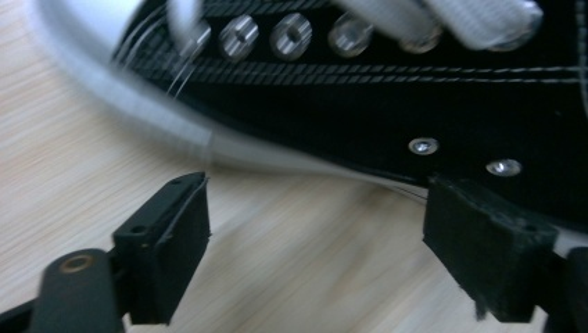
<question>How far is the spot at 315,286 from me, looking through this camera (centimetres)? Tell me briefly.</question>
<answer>About 10.8 cm from the camera.</answer>
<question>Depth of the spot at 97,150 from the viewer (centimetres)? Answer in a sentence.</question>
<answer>Its depth is about 12.4 cm.</answer>
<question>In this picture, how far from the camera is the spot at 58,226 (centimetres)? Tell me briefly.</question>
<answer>Maybe 11.0 cm.</answer>
